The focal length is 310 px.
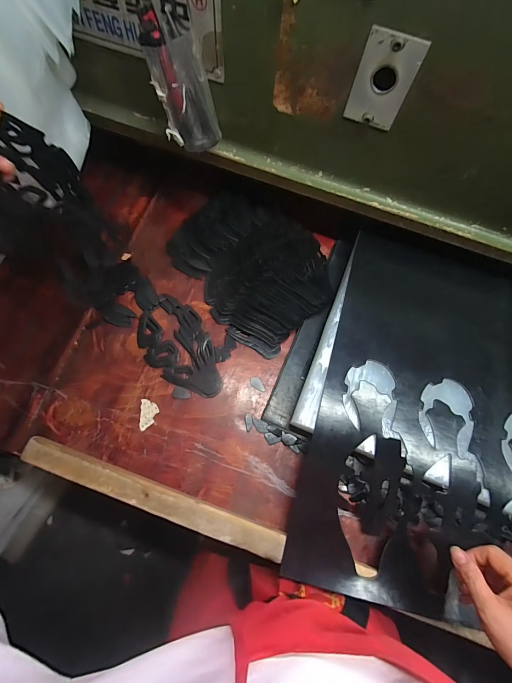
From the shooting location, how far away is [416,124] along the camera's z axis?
1.230ft

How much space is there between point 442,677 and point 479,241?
50.0 centimetres

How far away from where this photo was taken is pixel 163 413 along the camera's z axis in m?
0.473

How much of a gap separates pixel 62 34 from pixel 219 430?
1.602ft

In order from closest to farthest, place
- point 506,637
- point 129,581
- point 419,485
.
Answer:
point 506,637 < point 419,485 < point 129,581

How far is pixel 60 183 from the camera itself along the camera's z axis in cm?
34.3

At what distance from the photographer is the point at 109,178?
60.3 centimetres

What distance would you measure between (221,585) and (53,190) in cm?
56.1

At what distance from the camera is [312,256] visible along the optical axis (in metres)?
0.551

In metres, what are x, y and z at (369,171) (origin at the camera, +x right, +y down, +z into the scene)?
(0.163, -0.244, 0.452)

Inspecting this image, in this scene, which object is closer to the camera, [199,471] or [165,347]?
[199,471]

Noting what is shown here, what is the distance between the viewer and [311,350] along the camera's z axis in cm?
51.0

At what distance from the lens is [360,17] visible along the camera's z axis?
308mm

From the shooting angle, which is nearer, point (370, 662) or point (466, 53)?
point (370, 662)

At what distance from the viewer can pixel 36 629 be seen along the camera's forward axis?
39.87 inches

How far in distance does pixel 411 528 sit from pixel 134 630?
1.155m

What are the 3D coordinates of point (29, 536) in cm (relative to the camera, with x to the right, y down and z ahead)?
(-79.8, 68.8, 111.1)

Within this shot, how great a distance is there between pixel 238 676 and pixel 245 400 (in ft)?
1.024

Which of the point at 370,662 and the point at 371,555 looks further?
the point at 371,555

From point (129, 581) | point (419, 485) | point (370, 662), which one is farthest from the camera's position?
point (129, 581)

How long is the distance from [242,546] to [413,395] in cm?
30.8

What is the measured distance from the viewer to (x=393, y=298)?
509mm

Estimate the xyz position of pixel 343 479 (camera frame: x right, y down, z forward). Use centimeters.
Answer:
(12.8, 20.0, 45.8)
